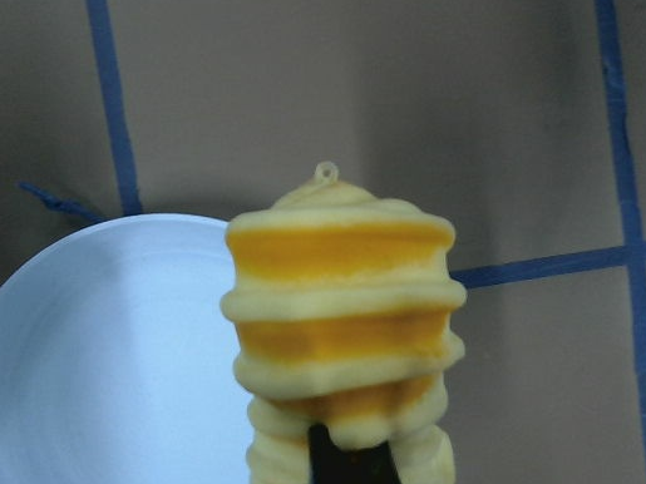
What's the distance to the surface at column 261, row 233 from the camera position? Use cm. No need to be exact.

about 14 centimeters

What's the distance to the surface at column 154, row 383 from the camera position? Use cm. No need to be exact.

about 29 centimeters

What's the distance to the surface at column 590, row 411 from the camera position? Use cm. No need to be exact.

about 30 centimeters

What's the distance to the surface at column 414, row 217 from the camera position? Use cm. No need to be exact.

about 14 centimeters

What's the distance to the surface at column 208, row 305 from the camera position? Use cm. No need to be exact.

about 28 centimeters

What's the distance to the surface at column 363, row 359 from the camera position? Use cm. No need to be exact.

about 14 centimeters

